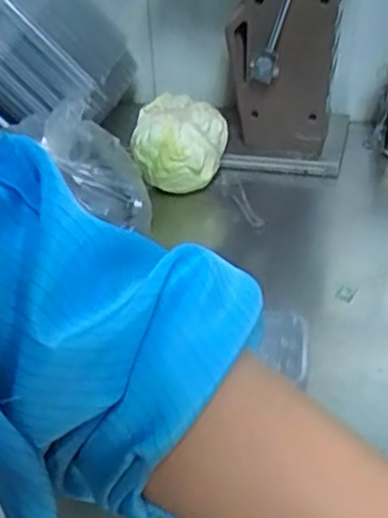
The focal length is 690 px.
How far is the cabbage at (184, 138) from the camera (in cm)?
86.3
